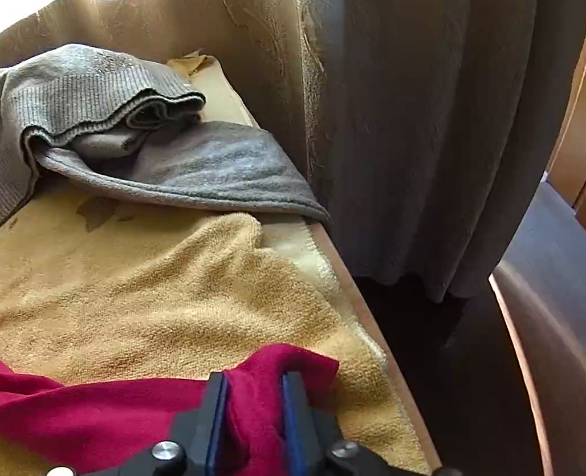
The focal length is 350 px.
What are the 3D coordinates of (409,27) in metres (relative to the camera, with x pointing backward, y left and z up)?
(-0.444, -0.181, 0.323)

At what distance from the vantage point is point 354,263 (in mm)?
892

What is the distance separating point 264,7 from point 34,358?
0.486 metres

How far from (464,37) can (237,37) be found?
0.361 metres

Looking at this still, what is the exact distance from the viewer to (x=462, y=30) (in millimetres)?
449

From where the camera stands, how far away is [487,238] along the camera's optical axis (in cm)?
74.4

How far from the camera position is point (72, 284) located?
183 millimetres

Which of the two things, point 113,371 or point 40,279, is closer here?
point 113,371

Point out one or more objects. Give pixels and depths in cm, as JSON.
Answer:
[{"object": "yellow towel-covered bed", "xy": [124, 293], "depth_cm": 17.6}]

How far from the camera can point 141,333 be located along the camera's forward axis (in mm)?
159

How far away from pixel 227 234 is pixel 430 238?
0.751 m

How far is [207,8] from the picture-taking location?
1.345ft

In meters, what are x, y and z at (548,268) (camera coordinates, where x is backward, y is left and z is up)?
(-1.128, -1.022, -0.074)

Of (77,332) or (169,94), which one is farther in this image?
(169,94)

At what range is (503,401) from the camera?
2.539ft

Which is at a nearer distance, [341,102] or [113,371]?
[113,371]

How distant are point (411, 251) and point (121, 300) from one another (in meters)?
0.826

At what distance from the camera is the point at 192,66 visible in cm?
41.2
